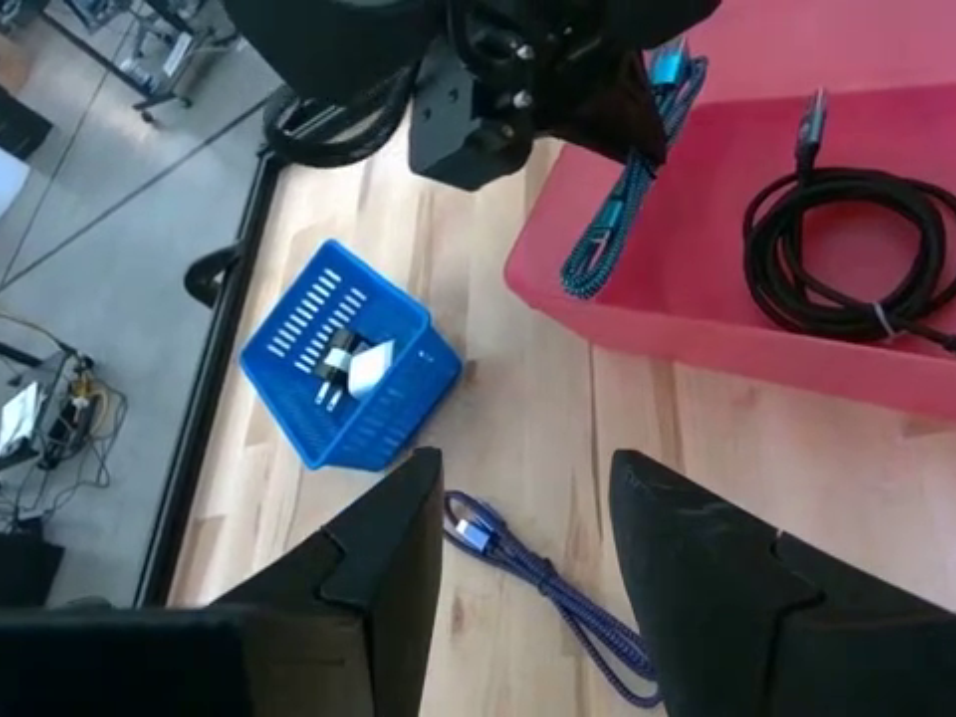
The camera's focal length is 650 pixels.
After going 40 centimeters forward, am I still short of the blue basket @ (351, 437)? no
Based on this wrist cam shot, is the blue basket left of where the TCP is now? yes
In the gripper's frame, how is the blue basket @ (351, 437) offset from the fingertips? left: 7.9 centimeters / down: 11.2 centimeters / forward: 23.9 centimeters
